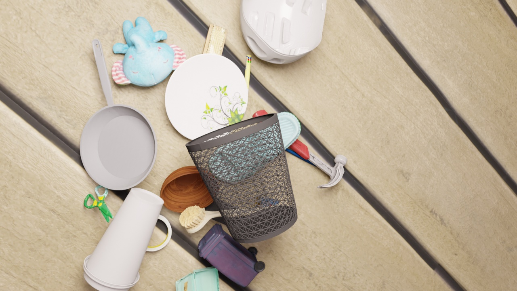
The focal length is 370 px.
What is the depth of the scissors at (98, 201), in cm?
87.5
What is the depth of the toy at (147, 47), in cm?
89.9
